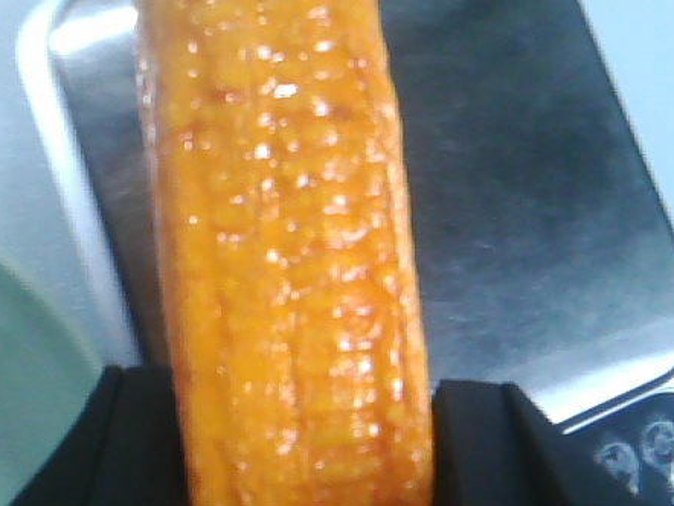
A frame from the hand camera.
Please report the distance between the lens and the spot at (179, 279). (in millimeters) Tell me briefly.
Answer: The z-distance from the camera to the spot at (179, 279) is 90 mm.
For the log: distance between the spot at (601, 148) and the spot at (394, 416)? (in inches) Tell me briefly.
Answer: A string stretched from the spot at (601, 148) to the spot at (394, 416) would measure 5.2 in.
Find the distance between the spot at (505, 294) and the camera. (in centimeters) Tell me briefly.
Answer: Seen from the camera, the spot at (505, 294) lies at a depth of 18.3 cm.
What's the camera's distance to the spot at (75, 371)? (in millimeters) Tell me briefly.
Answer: The spot at (75, 371) appears at a camera distance of 166 mm.
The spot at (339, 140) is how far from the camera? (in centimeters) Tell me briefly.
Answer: Relative to the camera, the spot at (339, 140) sits at a depth of 9.3 cm.
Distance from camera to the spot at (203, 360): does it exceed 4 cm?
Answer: yes
